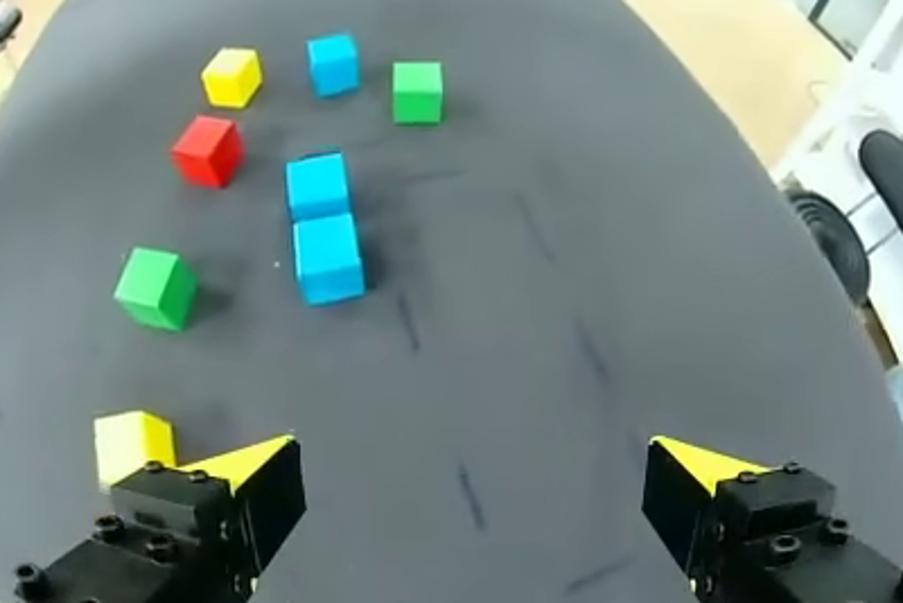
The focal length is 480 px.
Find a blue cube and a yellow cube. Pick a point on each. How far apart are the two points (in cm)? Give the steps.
Blue cube: pixel (328, 247), depth ≈ 21.2 cm
Yellow cube: pixel (233, 73), depth ≈ 26.5 cm
Difference in the image plane ≈ 15.7 cm
Depth difference = 26.5 - 21.2 = 5.3 cm
Straight-line distance = √(difference in the image plane² + depth difference²) = √(15.7² + 5.3²) = 16.6 cm
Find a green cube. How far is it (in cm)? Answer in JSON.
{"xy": [418, 84], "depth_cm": 27.6}
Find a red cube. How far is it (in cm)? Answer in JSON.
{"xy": [208, 156], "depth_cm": 23.1}
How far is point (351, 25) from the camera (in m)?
0.349
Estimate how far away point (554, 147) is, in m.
0.303
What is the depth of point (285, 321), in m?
0.221
